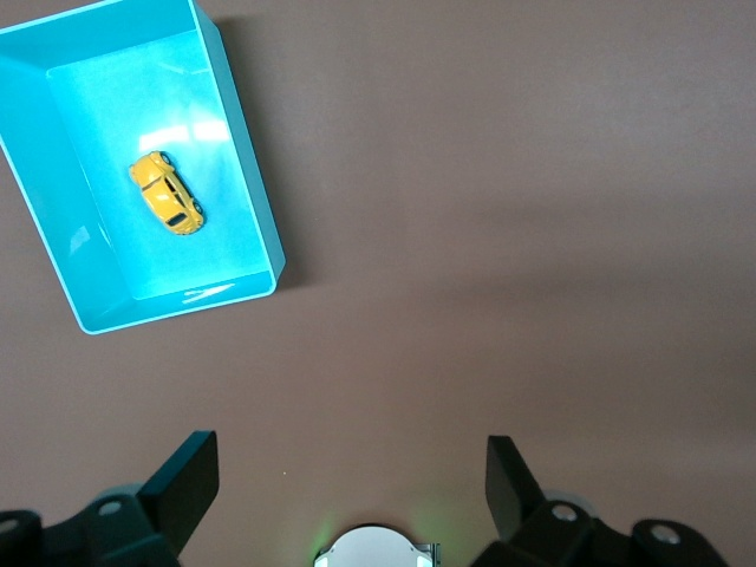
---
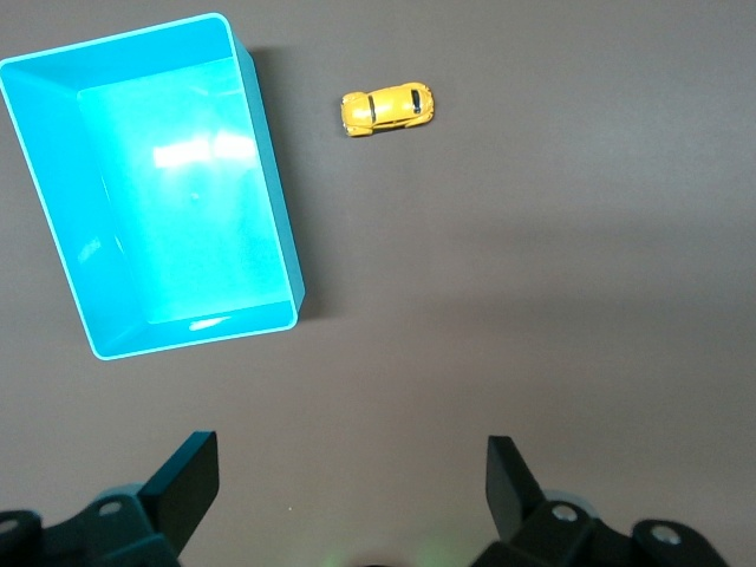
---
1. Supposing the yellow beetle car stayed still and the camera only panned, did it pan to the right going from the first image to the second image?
no
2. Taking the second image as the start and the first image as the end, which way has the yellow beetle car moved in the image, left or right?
left
